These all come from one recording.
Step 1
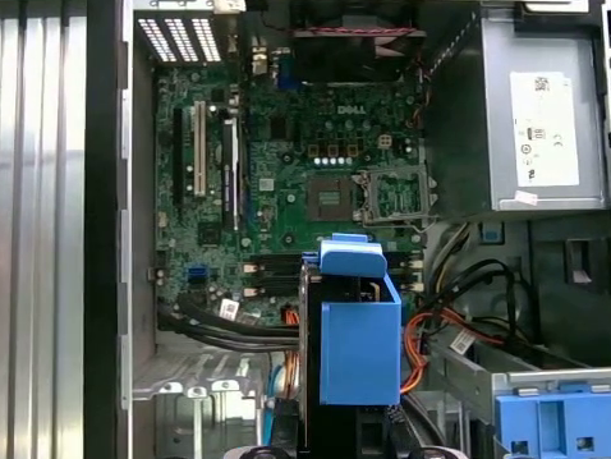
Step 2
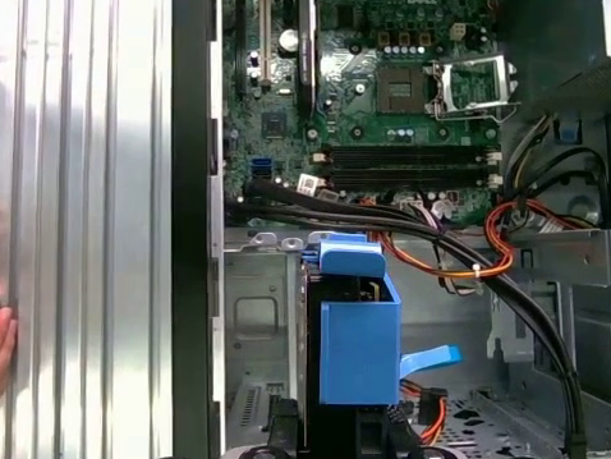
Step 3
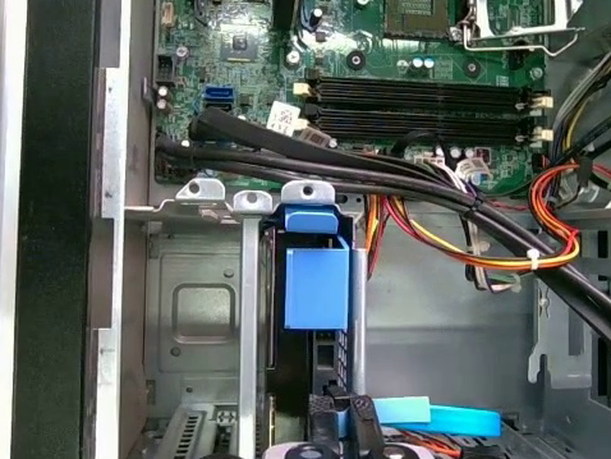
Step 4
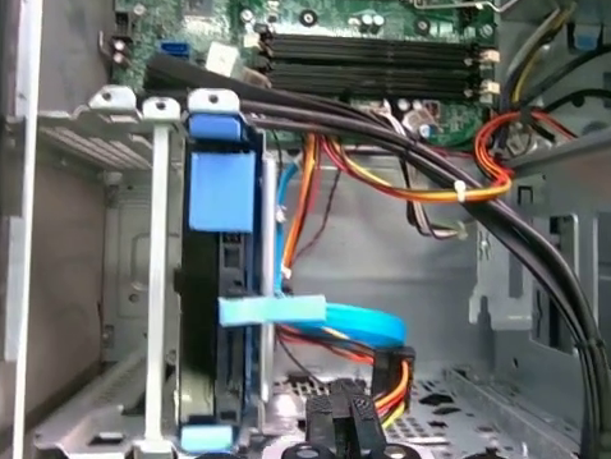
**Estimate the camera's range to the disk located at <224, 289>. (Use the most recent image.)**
0.178m

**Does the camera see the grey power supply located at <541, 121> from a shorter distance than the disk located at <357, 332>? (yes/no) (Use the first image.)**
no

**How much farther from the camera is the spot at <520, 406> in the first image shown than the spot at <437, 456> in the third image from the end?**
0.204m

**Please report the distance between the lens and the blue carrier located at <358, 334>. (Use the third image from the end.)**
0.121m

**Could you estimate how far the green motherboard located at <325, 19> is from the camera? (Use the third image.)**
0.307m

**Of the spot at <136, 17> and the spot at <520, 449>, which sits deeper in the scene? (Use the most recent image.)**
the spot at <136, 17>

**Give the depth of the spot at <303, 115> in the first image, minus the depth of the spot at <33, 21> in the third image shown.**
0.331m

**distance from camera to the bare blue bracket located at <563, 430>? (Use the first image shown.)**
0.315m

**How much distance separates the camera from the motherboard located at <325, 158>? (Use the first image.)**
0.462m

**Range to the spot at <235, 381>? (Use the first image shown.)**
0.325m

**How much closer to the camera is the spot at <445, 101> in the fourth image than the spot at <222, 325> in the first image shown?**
0.062m

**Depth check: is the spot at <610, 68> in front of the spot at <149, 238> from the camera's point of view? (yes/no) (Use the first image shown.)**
yes

